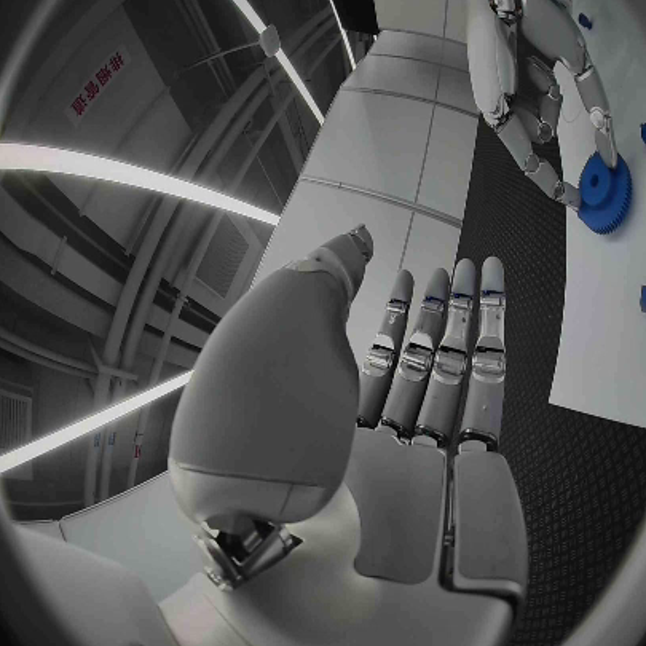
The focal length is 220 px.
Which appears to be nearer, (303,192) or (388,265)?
(388,265)

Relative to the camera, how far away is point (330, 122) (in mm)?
1406

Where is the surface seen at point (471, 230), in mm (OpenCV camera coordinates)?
(348, -169, 414)

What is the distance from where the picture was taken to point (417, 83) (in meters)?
1.249

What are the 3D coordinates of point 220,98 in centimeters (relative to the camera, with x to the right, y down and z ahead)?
(-123.8, -206.7, 181.1)

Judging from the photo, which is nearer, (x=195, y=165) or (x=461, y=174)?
(x=461, y=174)

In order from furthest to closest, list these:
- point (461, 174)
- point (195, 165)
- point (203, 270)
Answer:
point (203, 270), point (195, 165), point (461, 174)

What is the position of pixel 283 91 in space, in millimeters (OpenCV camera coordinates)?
(-562, -2412, 2157)

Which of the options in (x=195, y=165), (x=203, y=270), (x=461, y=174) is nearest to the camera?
(x=461, y=174)

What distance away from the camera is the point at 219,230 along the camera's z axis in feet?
7.935

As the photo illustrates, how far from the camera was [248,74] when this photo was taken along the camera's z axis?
73.37 inches

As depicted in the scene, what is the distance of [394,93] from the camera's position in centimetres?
128.9

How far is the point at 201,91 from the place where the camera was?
158.1 centimetres

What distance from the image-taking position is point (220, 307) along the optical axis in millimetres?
2880

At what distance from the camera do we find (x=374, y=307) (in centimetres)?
110.0

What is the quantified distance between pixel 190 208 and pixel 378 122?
1819 millimetres

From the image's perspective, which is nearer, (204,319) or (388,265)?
(388,265)

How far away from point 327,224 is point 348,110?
89.7cm

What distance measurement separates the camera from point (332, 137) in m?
1.373

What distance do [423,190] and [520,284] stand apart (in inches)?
45.26

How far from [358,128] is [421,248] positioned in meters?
0.913

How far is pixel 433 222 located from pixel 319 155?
0.890 m

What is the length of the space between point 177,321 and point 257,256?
143.3 cm
